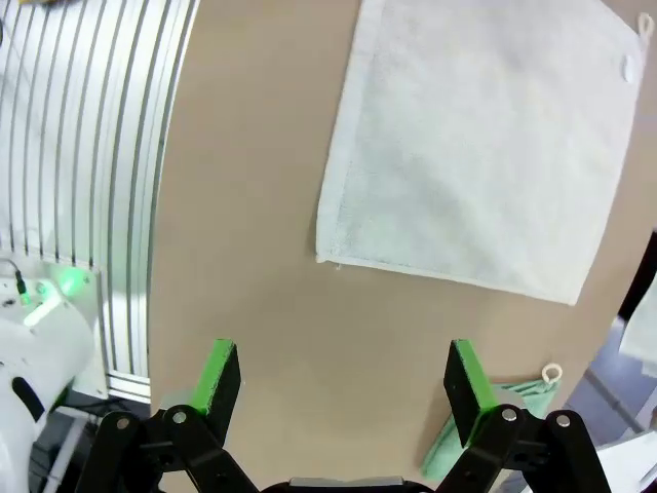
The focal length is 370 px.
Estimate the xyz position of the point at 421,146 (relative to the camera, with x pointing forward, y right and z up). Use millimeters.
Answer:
(301, 77, 92)

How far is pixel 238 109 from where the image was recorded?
272mm

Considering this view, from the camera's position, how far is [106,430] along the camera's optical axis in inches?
3.36

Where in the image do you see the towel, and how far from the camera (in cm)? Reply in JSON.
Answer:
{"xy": [482, 144], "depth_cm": 30.6}

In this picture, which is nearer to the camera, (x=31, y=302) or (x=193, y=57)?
(x=193, y=57)

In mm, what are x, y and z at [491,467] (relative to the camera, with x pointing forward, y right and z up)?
(73, 39, -51)

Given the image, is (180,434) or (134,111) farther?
(134,111)

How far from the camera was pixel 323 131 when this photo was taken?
0.287 metres

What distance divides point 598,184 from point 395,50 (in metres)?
0.272

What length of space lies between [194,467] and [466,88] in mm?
323

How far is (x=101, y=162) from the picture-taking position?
39.4cm

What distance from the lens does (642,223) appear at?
0.372 m

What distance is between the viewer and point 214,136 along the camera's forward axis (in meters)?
0.277

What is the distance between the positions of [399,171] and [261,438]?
1.107 feet

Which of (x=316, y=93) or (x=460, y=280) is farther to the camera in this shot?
(x=460, y=280)

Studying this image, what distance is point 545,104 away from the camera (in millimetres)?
297

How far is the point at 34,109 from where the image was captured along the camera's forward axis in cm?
34.9

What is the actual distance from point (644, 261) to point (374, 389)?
434mm
